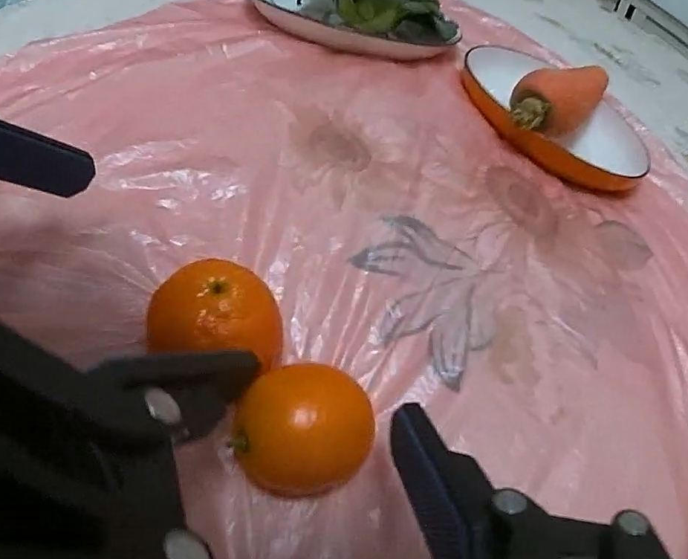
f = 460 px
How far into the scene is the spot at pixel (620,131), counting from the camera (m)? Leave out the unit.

0.329

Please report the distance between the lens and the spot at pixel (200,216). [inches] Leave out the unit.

6.9

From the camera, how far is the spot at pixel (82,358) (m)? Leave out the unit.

0.130

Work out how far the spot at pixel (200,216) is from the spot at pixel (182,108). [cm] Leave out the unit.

7.7

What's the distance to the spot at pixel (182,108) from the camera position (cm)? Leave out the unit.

21.3

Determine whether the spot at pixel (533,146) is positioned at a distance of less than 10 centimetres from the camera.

No.

